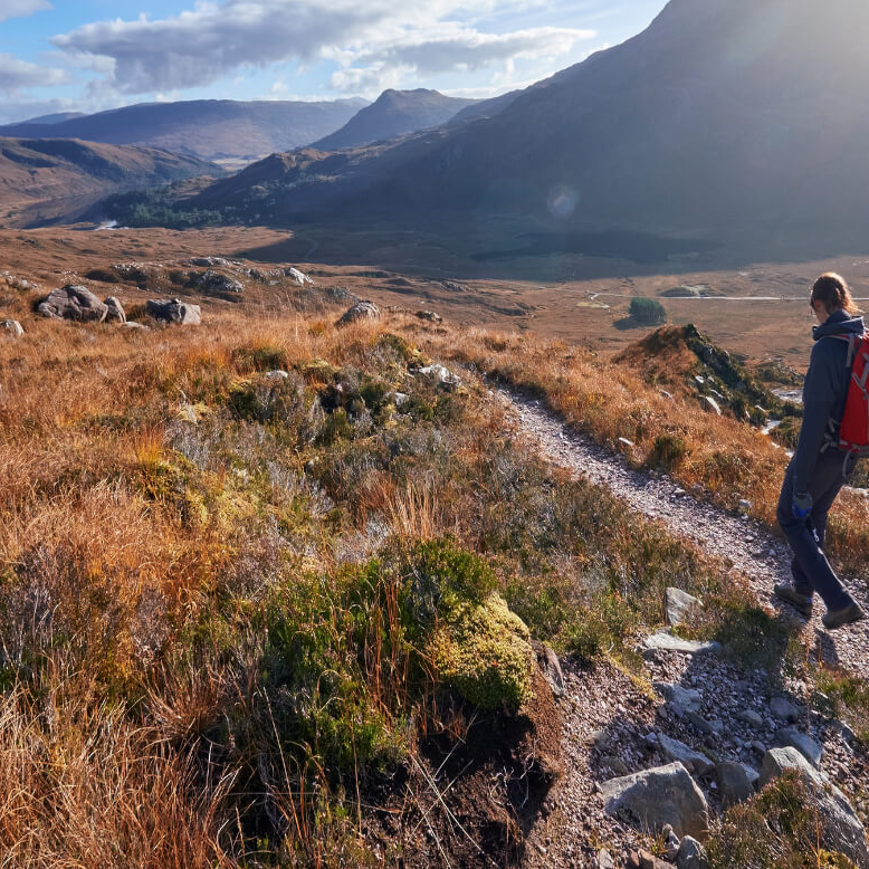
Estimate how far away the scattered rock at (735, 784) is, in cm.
298.2
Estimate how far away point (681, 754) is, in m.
3.129
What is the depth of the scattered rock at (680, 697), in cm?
357.7
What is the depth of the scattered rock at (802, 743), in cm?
334.8
